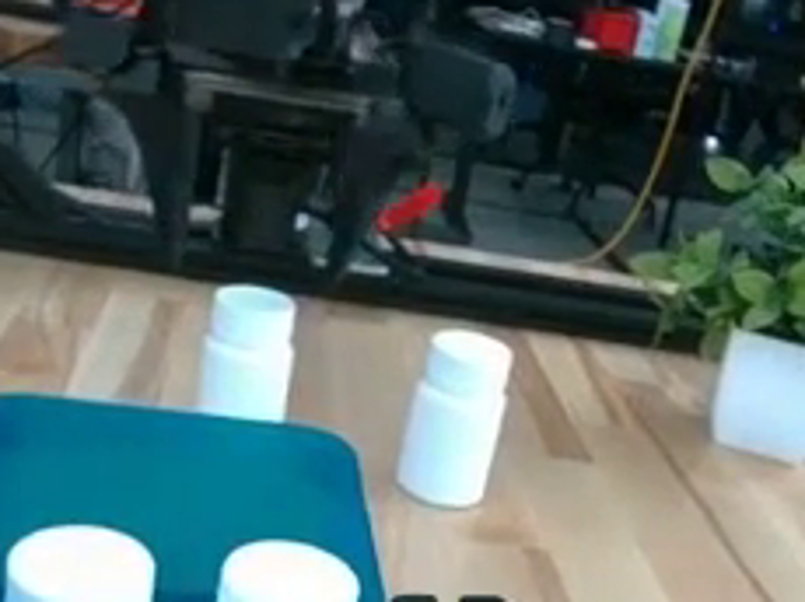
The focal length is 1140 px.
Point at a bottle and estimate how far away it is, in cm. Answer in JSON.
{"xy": [453, 432], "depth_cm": 48.6}
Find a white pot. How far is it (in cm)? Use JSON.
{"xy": [778, 393], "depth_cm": 59.1}
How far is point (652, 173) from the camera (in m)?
3.57
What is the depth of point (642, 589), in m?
0.46
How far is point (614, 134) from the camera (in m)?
3.74
